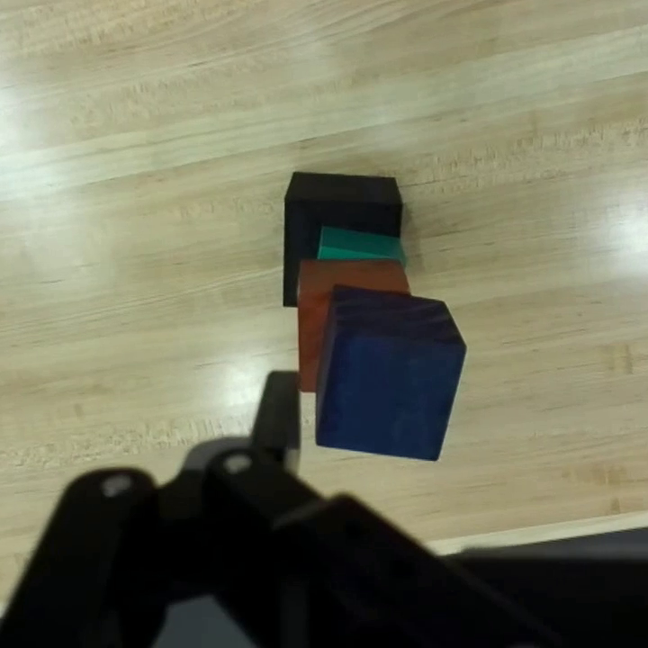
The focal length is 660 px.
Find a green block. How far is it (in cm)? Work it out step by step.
Pixel: (346, 244)
Opposite edges: (319, 242), (401, 248)
Size in pixels = √((401 − 319)² + (248 − 242)²) = 82 px
True size ≈ 4.5 cm
Distance from the camera = focal length × true size ÷ size in pixels = 660 × 4.5 ÷ 82 = 36.2 cm
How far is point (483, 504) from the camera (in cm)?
53.6
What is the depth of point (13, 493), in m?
0.531
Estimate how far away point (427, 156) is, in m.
0.420
